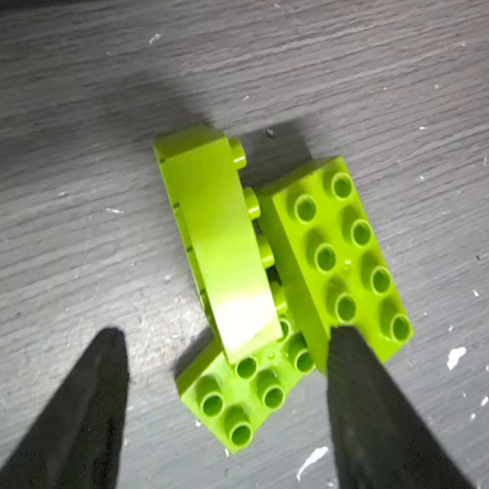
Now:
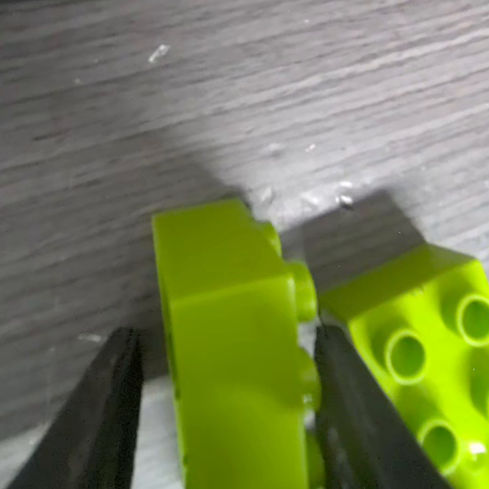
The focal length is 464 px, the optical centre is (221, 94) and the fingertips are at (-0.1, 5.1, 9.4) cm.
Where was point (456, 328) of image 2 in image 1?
[331, 191]
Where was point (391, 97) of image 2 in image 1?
[295, 68]
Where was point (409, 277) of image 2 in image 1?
[307, 171]
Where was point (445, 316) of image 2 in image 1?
[325, 186]
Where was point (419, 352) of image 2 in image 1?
[313, 207]
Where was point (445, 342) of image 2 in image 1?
[327, 201]
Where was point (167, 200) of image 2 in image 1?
[160, 126]
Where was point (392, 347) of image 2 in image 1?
[298, 204]
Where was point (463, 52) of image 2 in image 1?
[339, 42]
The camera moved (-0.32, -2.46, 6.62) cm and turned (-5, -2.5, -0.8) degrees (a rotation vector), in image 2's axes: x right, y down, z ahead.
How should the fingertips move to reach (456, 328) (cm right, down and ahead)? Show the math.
Match in image 1: (331, 191)
Lens distortion: small
Without the rotation = (331, 191) rotated by (5, 2.5, 0.8) degrees = (350, 152)
Shift in y = 152 - 328 = -176 px
Pixels from centre = 152 - 94 = 58 px
Depth = (focal length × move down - pixels from centre × move ahead) / shift = (464 × (-2.46) - 58 × 6.62) / (-176) = (-1141.44 - 383.96) / (-176) = -1525.4 / (-176) = 8.7 cm
Right of the camera ≈ 4.4 cm
Down from the camera ≈ 4.1 cm
From the fingertips = (right, down, depth) - fingertips = (4.4, 4.1, 8.7) - (-0.1, 5.1, 9.4) = (4.5, -1.0, -0.7) cm
Is that point where the fingertips would close? maybe
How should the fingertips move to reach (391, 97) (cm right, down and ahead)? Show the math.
Match in image 1: (295, 68)
Lens distortion: small
Without the rotation = (295, 68) rotated by (5, 2.5, 0.8) degrees = (317, 28)
Shift in x = 317 - 391 = -74 px
Pixels from centre = 317 - 221 = 96 px
Depth = (focal length × move right - pixels from centre × move ahead) / shift = (464 × (-0.32) - 96 × 6.62) / (-74) = (-148.48 - 635.52) / (-74) = -784 / (-74) = 10.6 cm
Right of the camera = (x - centre x) × depth / focal length = (391 - 221) × 10.6 / 464 = 3.9 cm
Down from the camera = (y - centre y) × depth / focal length = (97 - 94) × 10.6 / 464 = 0.1 cm
From the fingertips = (right, down, depth) - fingertips = (3.9, 0.1, 10.6) - (-0.1, 5.1, 9.4) = (4.0, -5.0, 1.2) cm
Is that point where the fingertips would close? no
